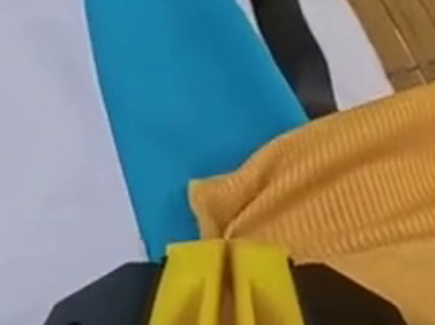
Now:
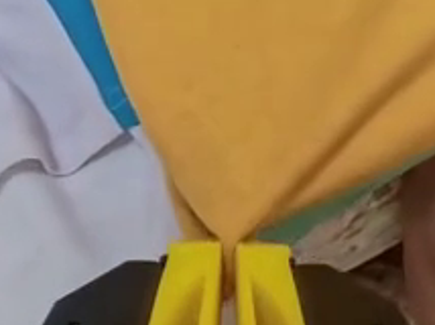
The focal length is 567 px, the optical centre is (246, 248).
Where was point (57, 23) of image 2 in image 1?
out of view
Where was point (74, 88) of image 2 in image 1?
out of view
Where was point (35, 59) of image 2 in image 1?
out of view
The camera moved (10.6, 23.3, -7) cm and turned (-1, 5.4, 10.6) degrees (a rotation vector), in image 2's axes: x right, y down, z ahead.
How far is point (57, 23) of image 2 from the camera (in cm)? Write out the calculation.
Match in image 1: out of view, so can't triangulate
Estimated depth ≈ 22.9 cm
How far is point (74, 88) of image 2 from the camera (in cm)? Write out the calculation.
Match in image 1: out of view, so can't triangulate
Estimated depth ≈ 22.3 cm
